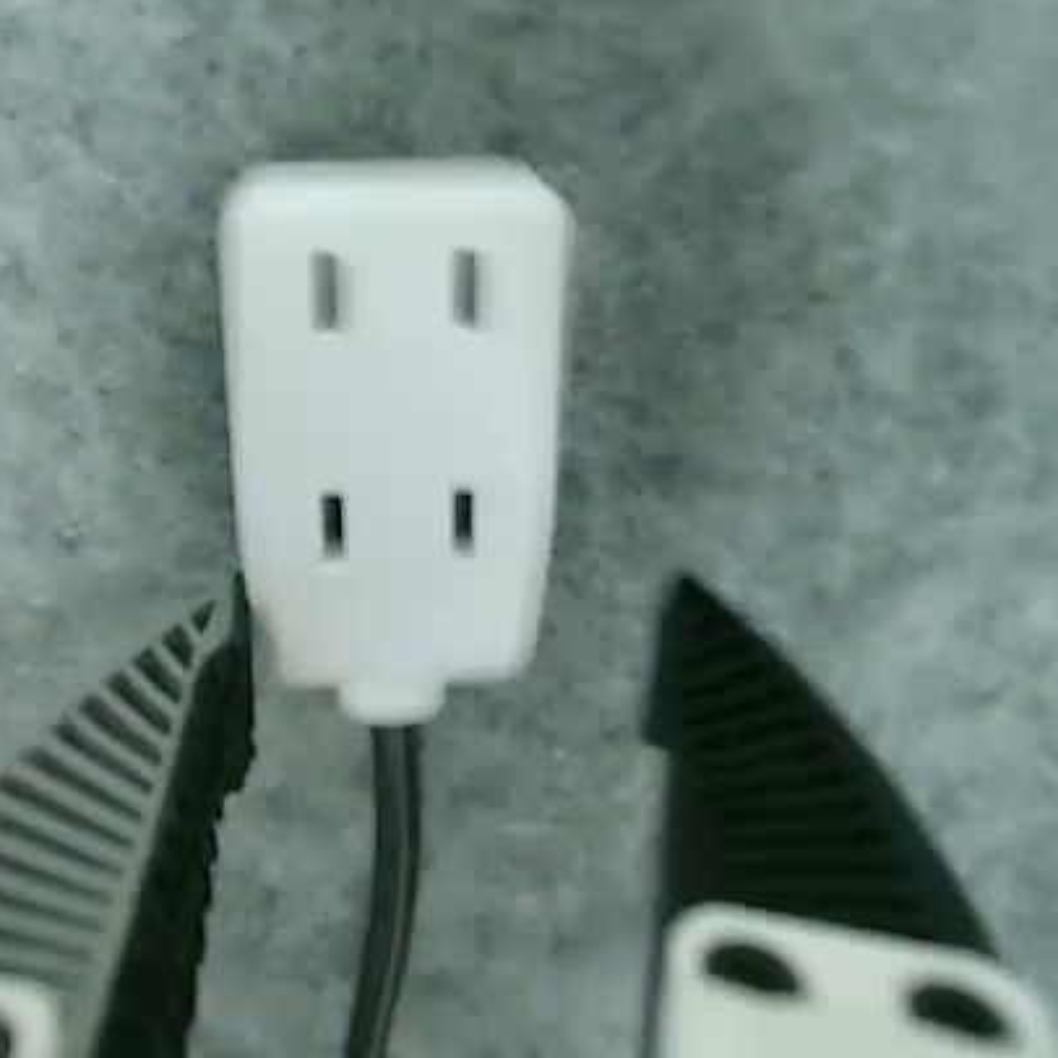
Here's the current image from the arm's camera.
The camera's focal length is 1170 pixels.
the white outlet socket at 394,418 major axis length (inches): 2.3
the white outlet socket at 394,418 measured width (inches): 1.2
